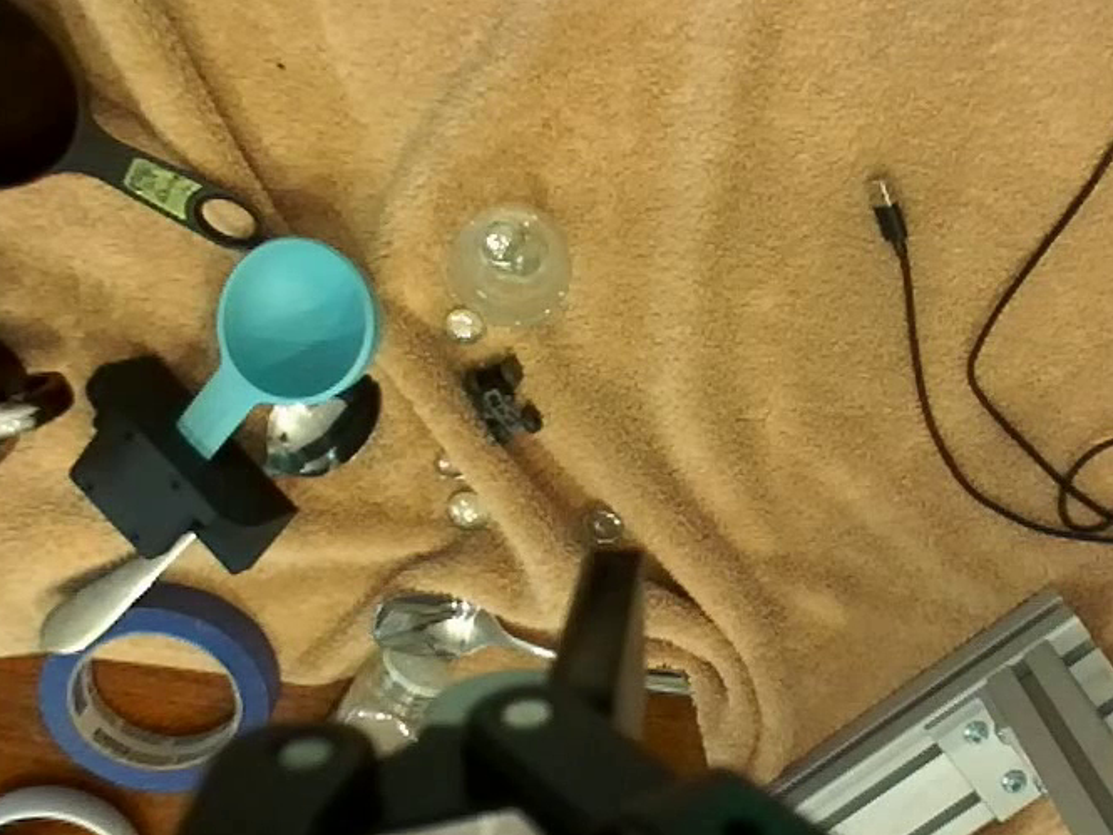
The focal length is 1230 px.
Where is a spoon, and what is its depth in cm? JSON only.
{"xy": [427, 623], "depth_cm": 61.2}
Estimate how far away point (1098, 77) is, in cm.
57.8
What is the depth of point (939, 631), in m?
0.67
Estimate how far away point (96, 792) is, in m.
0.65
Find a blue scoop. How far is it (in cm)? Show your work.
Position in the image: (293, 313)
Endpoints: (218, 335), (354, 381)
Size in pixels = sqrt((354 - 218)^2 + (381 - 335)^2) = 144 px
Actual size: about 6.4 cm
Depth = focal length * actual size / size in pixels = 1230 * 6.4 / 144 = 54.7 cm
